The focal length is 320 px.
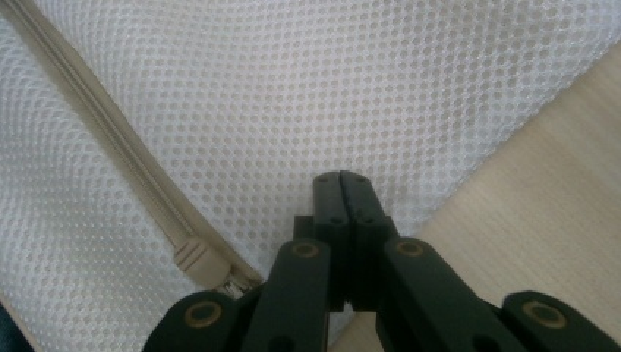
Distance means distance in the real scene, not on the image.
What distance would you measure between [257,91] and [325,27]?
3.5 cm

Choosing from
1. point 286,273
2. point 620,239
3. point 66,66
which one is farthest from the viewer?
point 66,66

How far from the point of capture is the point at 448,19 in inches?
4.35

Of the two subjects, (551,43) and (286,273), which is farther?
(551,43)

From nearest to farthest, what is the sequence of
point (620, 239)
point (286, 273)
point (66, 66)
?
point (286, 273) → point (620, 239) → point (66, 66)

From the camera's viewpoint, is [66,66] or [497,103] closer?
[497,103]

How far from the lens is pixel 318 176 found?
0.315ft

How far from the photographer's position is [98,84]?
0.126 m

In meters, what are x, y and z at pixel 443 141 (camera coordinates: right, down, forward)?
(0.046, -0.012, 0.109)

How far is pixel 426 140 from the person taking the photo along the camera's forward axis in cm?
11.0

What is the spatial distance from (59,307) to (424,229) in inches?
5.36

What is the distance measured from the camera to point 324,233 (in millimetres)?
73

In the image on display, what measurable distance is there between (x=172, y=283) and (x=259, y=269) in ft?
0.101

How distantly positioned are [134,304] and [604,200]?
16.4 cm

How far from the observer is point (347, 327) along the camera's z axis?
9.7 centimetres

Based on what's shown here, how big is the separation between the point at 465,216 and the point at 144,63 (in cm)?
13.1

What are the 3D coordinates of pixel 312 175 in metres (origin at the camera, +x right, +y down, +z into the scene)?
(0.001, -0.001, 0.107)

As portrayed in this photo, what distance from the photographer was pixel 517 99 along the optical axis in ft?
0.347

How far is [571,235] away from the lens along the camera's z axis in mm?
104

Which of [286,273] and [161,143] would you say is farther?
[161,143]

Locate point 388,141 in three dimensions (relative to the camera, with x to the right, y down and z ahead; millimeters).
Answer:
(28, -12, 112)

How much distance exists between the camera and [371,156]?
0.110 metres

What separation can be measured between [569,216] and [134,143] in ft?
0.516
